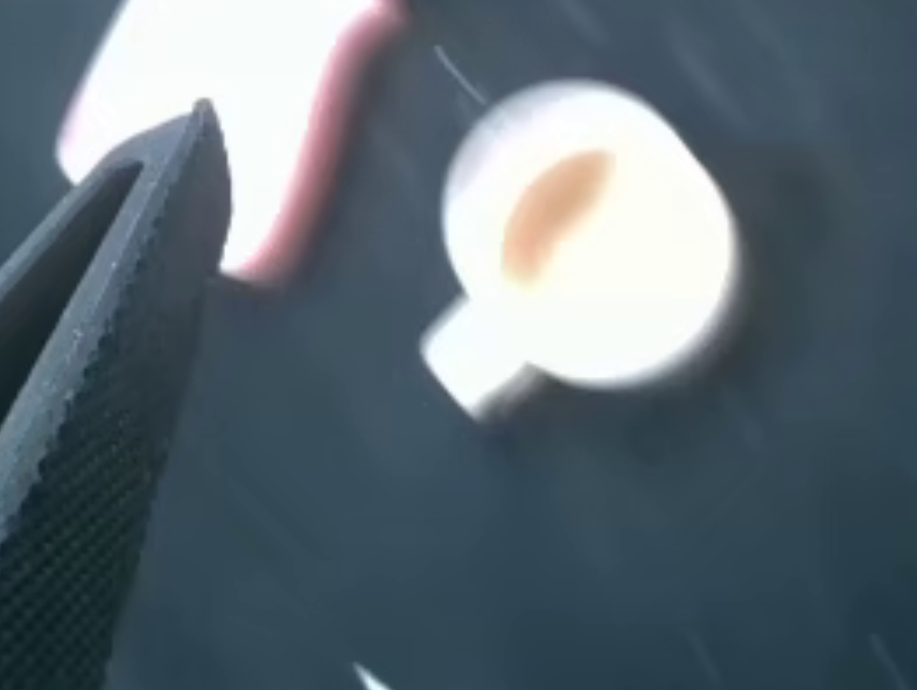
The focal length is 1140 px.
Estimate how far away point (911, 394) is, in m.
0.25
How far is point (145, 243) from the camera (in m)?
0.11
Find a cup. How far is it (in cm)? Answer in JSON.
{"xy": [586, 215], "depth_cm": 25.1}
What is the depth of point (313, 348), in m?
0.29
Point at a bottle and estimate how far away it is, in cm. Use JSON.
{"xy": [260, 12], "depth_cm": 28.1}
